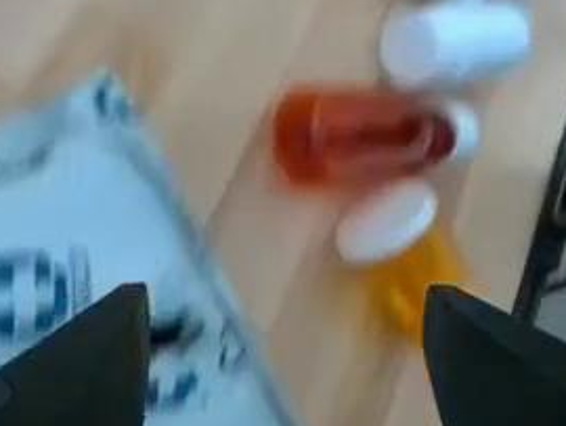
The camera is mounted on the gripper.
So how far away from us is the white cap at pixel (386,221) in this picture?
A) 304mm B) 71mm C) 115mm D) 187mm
A
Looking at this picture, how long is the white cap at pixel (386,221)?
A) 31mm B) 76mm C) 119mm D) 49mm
D
